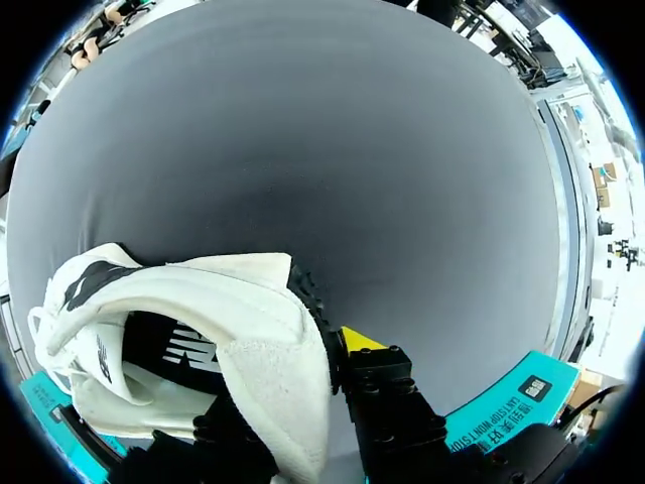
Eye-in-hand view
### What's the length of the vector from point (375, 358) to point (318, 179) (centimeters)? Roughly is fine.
12 cm

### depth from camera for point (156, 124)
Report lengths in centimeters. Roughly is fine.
Roughly 12 cm.

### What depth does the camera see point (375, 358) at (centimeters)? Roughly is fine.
About 8 cm from the camera.

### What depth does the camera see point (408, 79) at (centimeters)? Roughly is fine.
16 cm, roughly.

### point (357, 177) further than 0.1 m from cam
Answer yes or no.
Yes.

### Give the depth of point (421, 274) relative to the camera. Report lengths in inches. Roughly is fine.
Roughly 6 in from the viewpoint.

